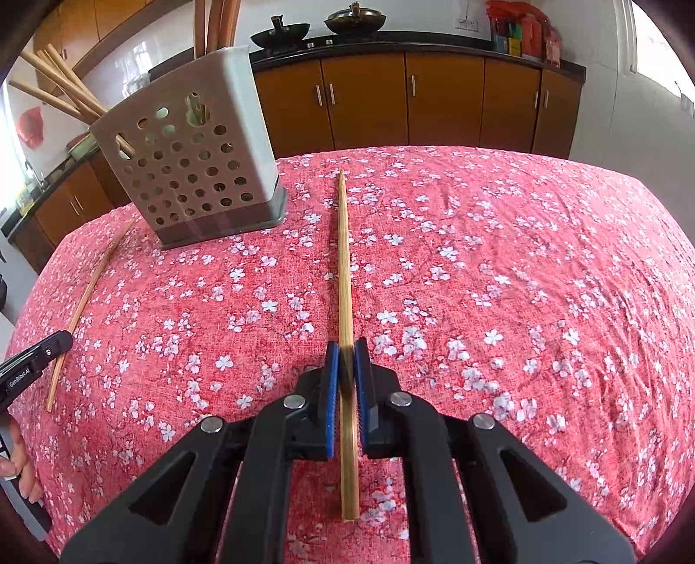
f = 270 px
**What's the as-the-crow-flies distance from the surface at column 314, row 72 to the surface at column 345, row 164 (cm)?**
104.8

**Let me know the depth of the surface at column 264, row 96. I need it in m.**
0.981

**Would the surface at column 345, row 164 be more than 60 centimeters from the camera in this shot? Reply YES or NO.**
NO

